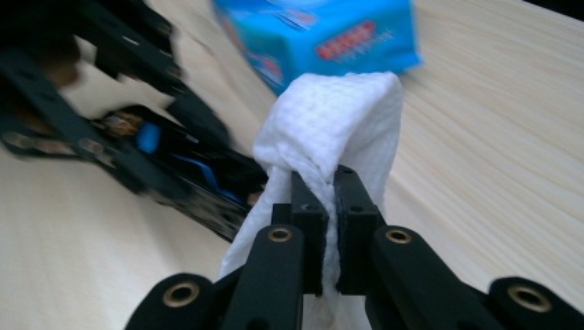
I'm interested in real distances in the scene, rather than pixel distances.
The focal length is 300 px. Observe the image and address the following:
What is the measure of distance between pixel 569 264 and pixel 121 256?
0.253m

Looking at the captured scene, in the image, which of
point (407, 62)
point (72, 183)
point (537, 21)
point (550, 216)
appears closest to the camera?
point (550, 216)

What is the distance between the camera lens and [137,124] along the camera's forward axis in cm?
15.6

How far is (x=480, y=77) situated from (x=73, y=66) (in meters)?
0.305

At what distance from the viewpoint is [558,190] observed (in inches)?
7.59

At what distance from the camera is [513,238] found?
17.4cm

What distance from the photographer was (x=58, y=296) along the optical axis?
0.532ft

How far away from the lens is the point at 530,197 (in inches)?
7.49

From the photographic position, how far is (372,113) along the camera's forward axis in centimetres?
10.6

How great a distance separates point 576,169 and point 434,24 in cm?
19.9

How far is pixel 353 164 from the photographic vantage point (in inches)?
4.46

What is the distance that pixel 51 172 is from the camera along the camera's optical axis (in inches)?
8.42

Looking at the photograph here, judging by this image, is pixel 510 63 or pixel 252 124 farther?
pixel 510 63

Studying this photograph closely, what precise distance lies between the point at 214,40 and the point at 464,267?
0.298 metres

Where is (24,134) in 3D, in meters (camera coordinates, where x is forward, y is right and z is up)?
(0.114, -0.102, 0.012)

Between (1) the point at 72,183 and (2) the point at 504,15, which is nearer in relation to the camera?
(1) the point at 72,183

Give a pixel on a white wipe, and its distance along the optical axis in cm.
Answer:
(331, 127), 9.5 cm

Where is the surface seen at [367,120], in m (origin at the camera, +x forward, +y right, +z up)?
(0.105, 0.026, 0.016)
